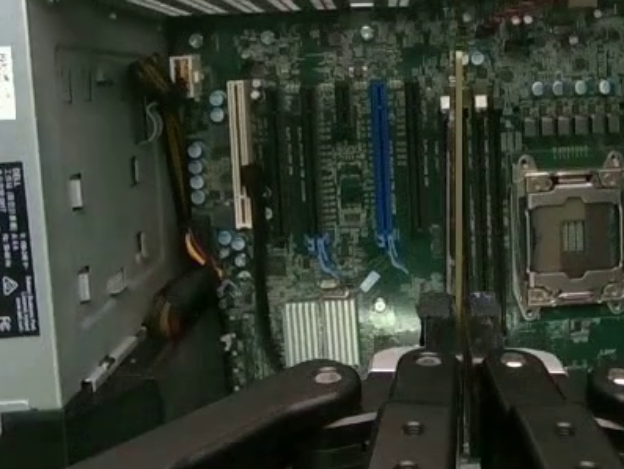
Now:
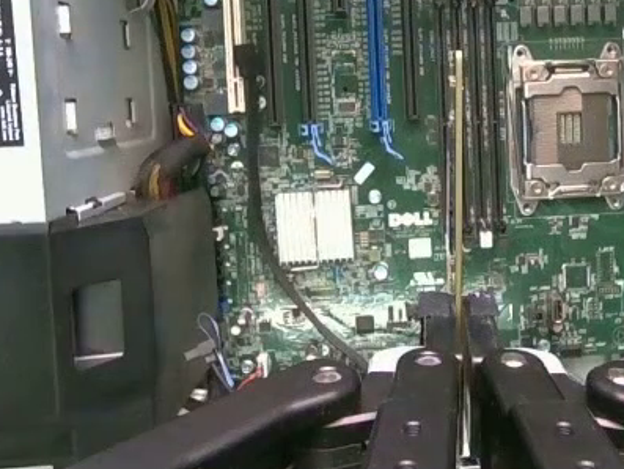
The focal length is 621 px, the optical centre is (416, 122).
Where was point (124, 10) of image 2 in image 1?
[133, 146]
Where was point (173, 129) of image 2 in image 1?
[182, 252]
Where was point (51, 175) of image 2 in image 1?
[65, 358]
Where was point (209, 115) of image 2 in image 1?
[217, 228]
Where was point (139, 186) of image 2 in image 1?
[149, 321]
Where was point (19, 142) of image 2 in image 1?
[35, 332]
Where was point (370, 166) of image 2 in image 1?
[375, 274]
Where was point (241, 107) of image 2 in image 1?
[248, 223]
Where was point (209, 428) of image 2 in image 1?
on the gripper
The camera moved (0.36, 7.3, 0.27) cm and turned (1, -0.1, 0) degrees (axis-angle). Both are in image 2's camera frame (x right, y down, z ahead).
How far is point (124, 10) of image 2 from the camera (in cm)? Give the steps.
Same point in image 1: (133, 146)
Lens distortion: small
Corrected for the turn = (133, 146) rotated by (-1, 0.1, 0) degrees = (134, 157)
Disparity in y = 157 - 10 = 147 px
Pixels from centre = 157 - 122 = 35 px
Depth = (focal length * move down - pixels from centre * move ahead) / disparity = (621 * 7.3 - 35 * 0.27) / 147 = (4533.3 - 9.45) / 147 = 4523.85 / 147 = 30.8 cm
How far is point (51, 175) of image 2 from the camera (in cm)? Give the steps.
Same point in image 1: (65, 358)
Lens distortion: small
Corrected for the turn = (65, 358) rotated by (-1, 0.1, 0) degrees = (64, 370)
Disparity in y = 370 - 175 = 195 px
Pixels from centre = 370 - 122 = 248 px
Depth = (focal length * move down - pixels from centre * move ahead) / disparity = (621 * 7.3 - 248 * 0.27) / 195 = (4533.3 - 66.96) / 195 = 4466.34 / 195 = 22.9 cm
